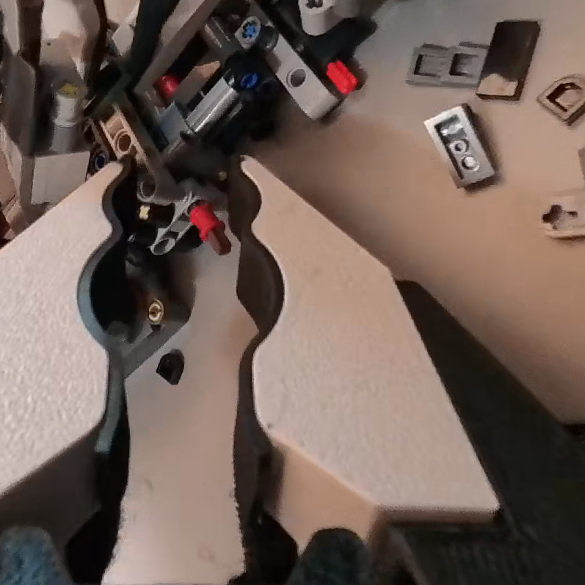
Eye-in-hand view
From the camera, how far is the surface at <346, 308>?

9.3 cm.

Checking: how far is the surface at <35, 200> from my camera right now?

12.9 cm.

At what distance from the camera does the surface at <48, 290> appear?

8.7 cm.

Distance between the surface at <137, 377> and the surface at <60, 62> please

10.4 cm.

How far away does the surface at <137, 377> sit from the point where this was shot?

18.8 cm.

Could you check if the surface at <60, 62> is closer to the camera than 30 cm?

Yes.

